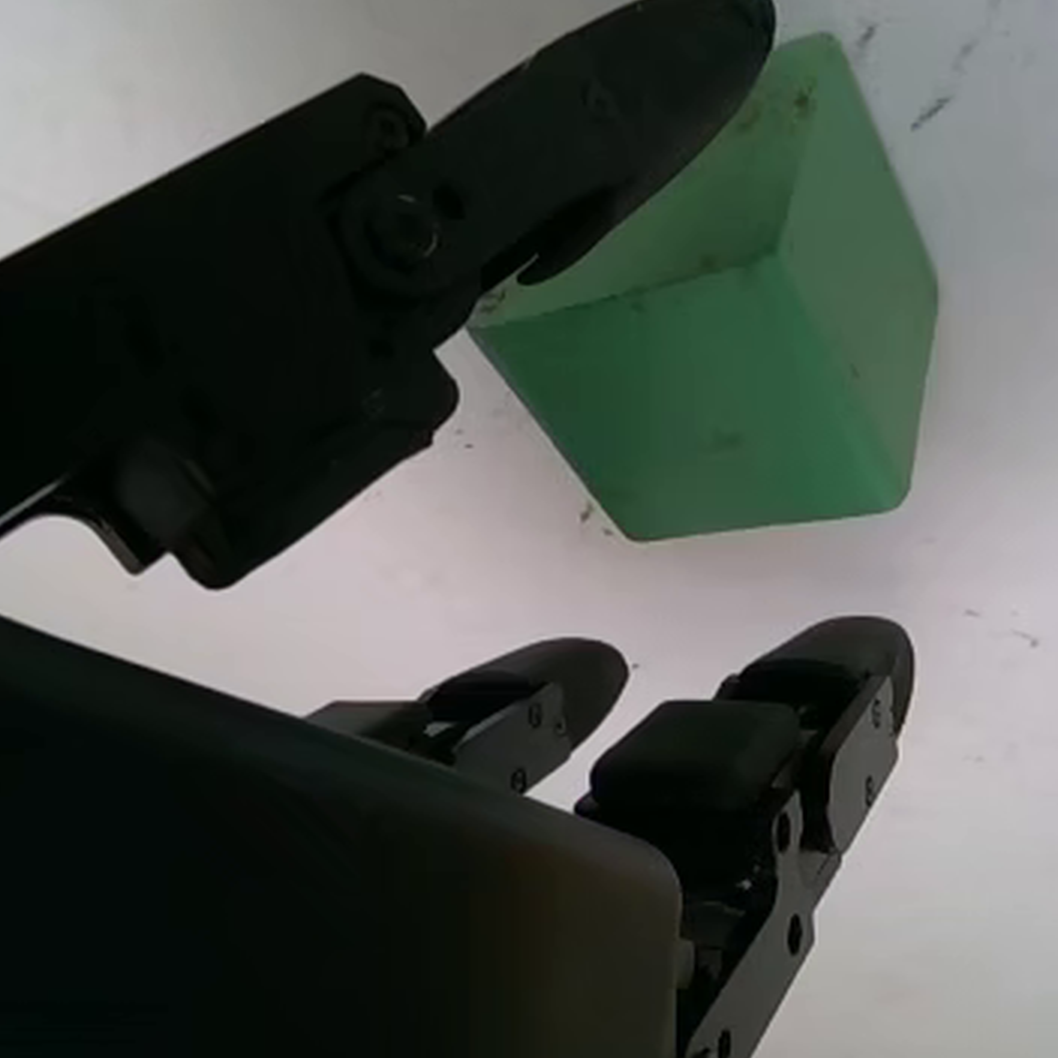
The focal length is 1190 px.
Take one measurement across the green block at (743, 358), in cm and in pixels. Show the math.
True size: about 6.4 cm
Endpoints: (592, 491), (909, 214)
Size in the image = sqrt((909 - 592)^2 + (491 - 214)^2) = 421 px
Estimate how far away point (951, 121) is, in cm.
17.1
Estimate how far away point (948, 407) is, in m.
0.215
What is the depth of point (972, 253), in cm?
18.7
